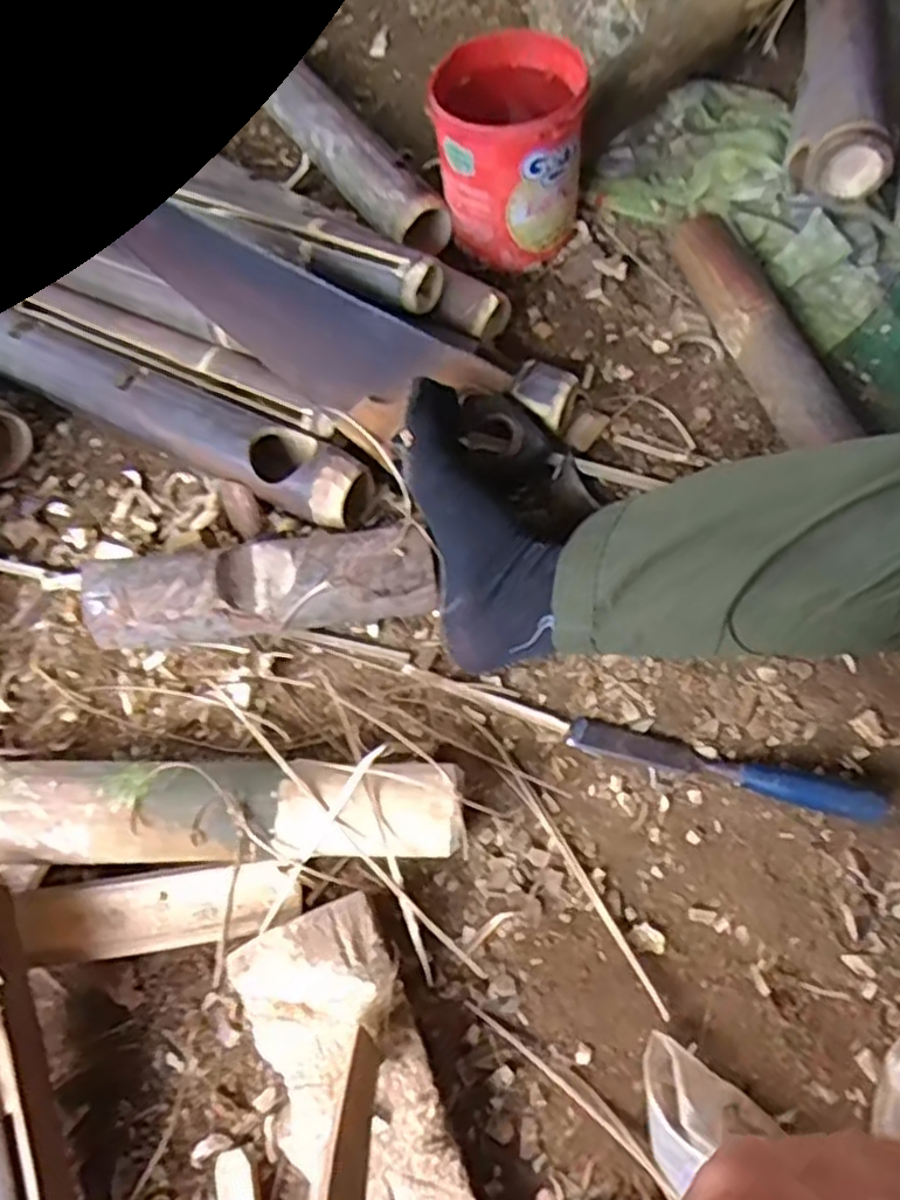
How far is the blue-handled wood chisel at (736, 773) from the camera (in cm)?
59.2
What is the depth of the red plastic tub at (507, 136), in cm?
74.8
